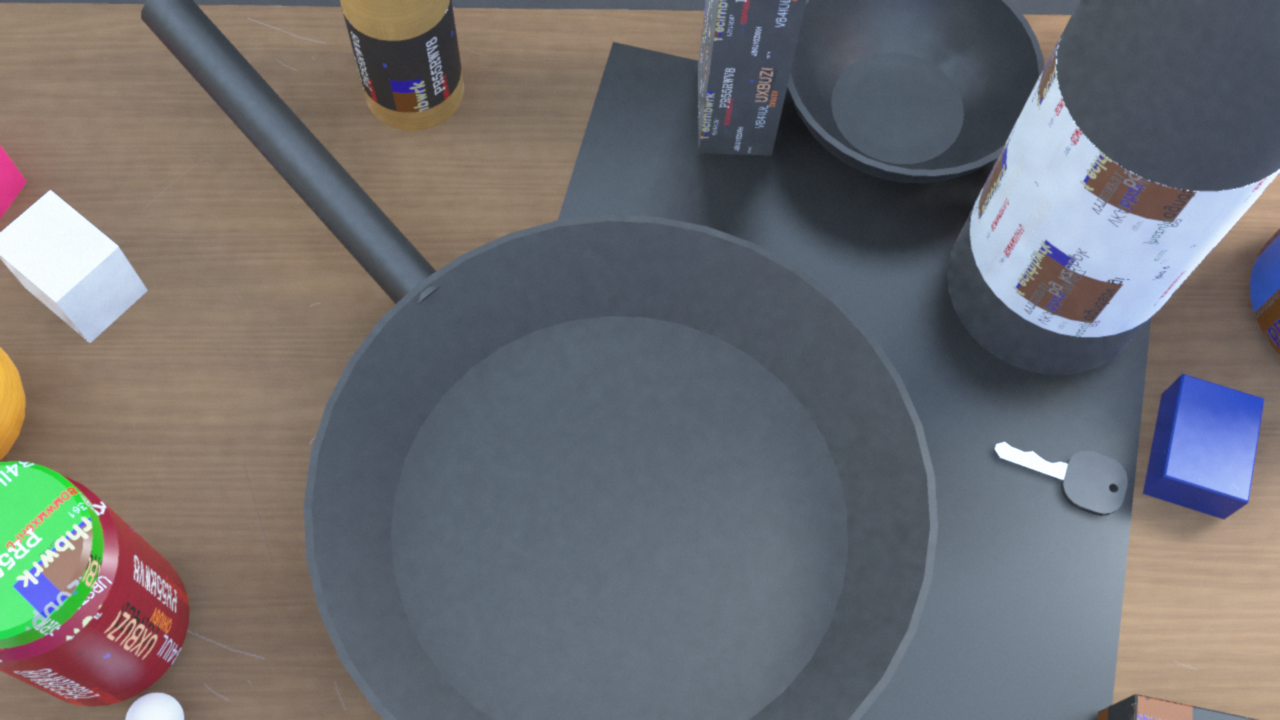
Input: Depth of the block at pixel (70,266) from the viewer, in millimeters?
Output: 550mm
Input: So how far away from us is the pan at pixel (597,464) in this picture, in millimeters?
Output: 561mm
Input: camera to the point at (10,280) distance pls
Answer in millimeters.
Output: 591mm
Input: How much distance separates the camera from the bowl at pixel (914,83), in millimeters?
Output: 643mm
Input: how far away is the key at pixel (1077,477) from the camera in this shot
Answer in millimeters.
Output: 566mm
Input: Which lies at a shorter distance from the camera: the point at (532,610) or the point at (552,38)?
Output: The point at (532,610)
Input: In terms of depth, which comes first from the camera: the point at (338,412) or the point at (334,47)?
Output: The point at (338,412)
